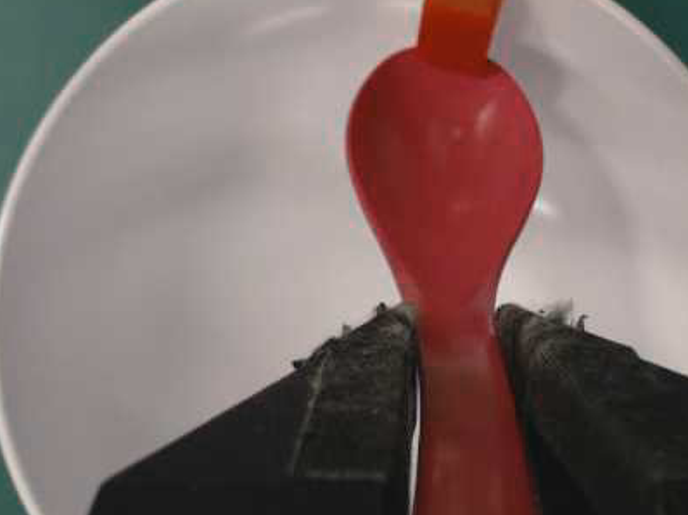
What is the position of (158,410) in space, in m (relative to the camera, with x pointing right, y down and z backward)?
(-0.043, 0.036, -0.261)

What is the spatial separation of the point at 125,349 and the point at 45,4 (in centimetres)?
11.1

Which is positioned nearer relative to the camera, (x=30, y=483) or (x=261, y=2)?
(x=30, y=483)

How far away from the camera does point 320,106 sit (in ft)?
0.900

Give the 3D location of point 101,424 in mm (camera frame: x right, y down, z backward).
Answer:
(-53, 36, -245)

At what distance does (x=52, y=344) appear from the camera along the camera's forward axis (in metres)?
0.239

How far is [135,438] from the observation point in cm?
25.3

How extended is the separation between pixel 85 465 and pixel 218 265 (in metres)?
0.063

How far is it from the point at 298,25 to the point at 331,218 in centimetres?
5.0

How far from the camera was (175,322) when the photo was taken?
0.270 metres

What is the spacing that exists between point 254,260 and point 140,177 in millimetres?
37

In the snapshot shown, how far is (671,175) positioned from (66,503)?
0.473 feet

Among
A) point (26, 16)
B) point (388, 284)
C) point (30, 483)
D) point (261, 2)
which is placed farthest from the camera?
point (26, 16)

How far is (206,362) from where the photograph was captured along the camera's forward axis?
0.274 m

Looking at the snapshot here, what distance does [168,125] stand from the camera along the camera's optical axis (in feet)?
0.850

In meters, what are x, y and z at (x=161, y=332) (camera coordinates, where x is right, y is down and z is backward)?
(-0.043, 0.018, -0.267)

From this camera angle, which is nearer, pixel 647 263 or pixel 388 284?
pixel 647 263

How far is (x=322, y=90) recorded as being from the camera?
27.2 centimetres

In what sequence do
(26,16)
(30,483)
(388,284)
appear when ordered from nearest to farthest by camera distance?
(30,483) < (388,284) < (26,16)

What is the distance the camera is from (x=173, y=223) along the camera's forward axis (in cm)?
26.9

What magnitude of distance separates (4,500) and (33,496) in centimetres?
7.8

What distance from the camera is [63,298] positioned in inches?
9.57

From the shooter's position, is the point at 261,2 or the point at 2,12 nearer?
the point at 261,2
